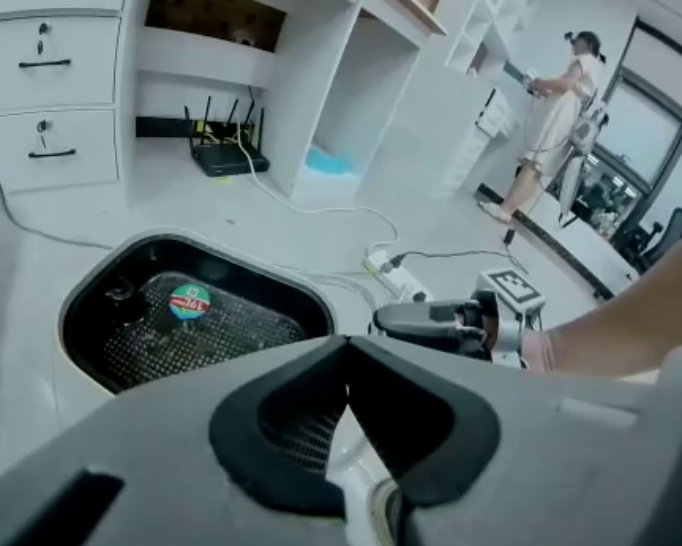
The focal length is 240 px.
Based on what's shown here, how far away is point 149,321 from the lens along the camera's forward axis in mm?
251

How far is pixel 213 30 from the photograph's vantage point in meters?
0.55

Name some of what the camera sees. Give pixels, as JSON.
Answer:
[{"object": "white drawer cabinet", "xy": [48, 29]}]

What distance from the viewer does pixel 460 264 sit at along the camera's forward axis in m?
0.94

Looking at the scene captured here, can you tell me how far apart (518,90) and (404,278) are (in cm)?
221.9

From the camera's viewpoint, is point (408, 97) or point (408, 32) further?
point (408, 97)

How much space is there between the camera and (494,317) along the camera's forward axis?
0.22 metres

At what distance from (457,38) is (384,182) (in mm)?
985

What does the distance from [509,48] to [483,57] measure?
1.010 feet

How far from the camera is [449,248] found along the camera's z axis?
99.2cm

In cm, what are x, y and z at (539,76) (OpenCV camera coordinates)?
(187.1, -169.6, 130.7)

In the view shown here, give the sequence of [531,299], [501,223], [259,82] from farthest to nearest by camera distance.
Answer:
[501,223] > [259,82] > [531,299]

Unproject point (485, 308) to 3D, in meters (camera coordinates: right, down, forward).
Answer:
(0.149, 0.042, 0.231)

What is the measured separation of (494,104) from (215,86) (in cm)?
142.0

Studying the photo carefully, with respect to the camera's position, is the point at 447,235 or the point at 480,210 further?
the point at 480,210

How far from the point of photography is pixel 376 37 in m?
0.64

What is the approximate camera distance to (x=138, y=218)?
19.27 inches

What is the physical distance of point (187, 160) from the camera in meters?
0.72
